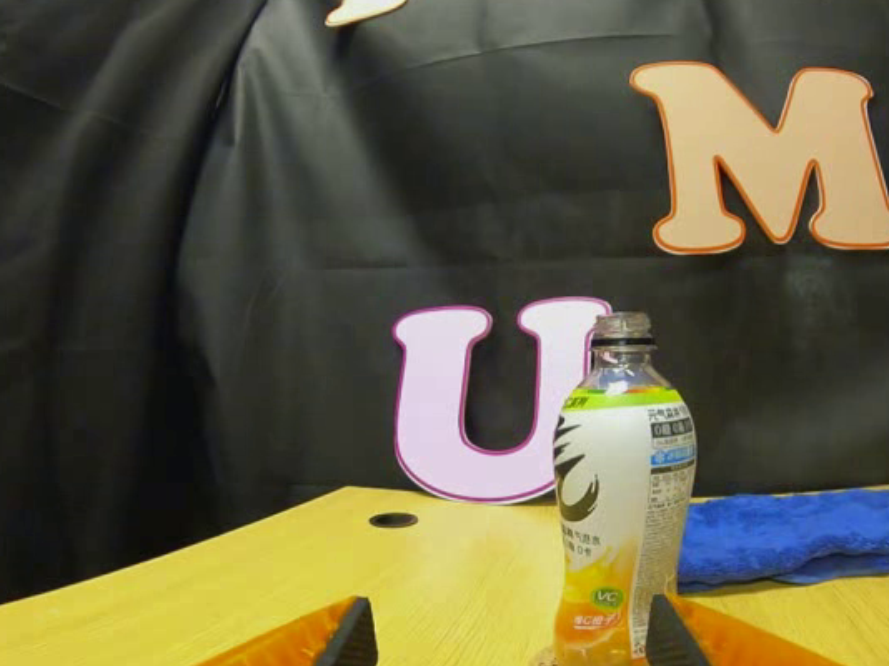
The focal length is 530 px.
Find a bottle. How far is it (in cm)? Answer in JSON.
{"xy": [626, 435], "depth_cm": 20.4}
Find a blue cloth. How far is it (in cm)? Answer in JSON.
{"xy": [819, 535], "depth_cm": 36.2}
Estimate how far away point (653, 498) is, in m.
0.205
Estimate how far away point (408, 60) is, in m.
0.771
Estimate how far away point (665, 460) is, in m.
0.204
